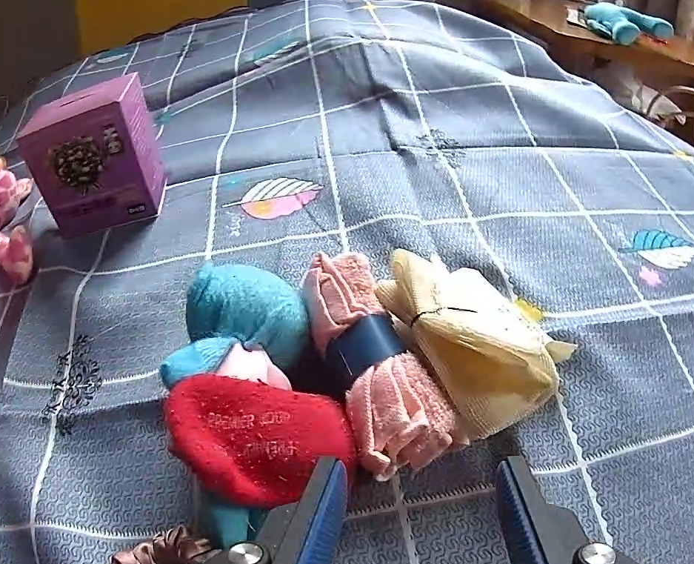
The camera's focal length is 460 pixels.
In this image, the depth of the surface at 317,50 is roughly 521 millimetres.
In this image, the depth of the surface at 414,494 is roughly 200 millimetres.
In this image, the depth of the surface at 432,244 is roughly 326 millimetres.
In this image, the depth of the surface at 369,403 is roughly 196 millimetres.
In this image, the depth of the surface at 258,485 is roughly 168 millimetres.
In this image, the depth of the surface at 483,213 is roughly 347 millimetres.
